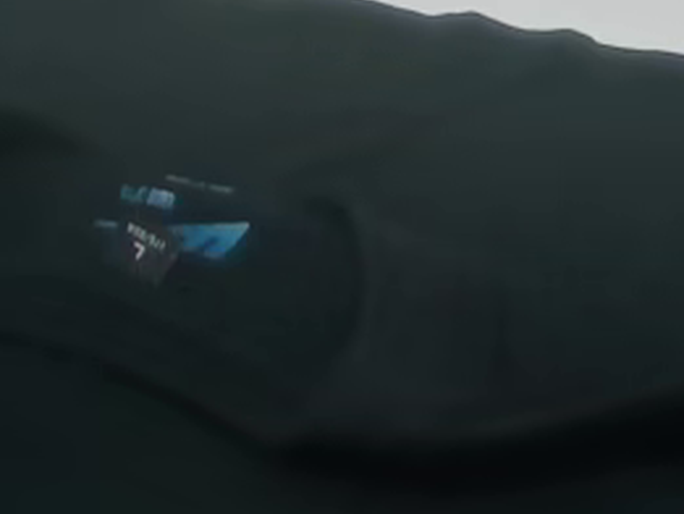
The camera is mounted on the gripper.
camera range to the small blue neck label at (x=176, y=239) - 40.4 centimetres.
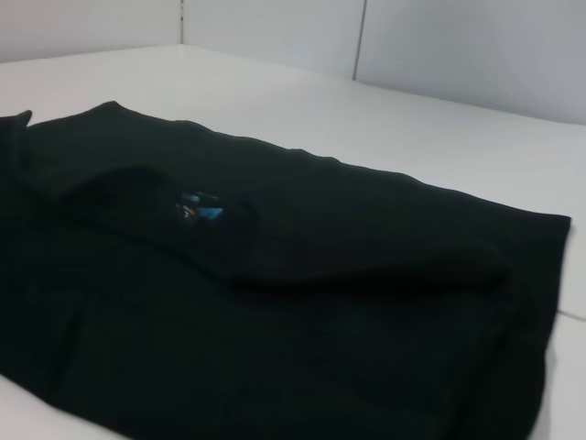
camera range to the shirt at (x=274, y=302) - 32.7 centimetres.
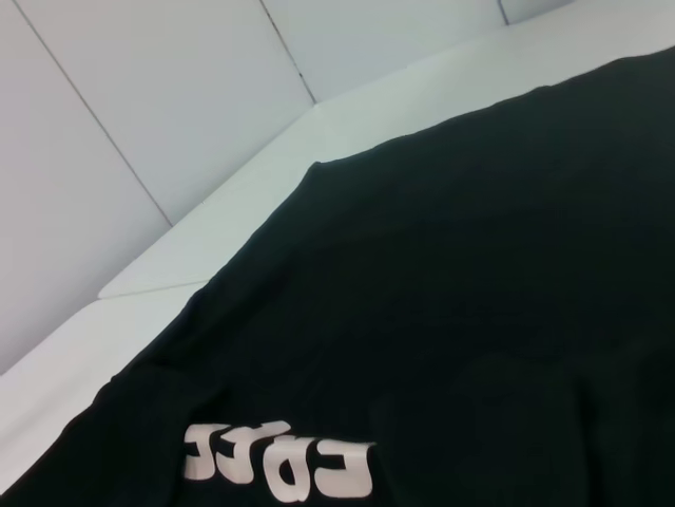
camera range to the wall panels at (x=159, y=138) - 99.2 centimetres.
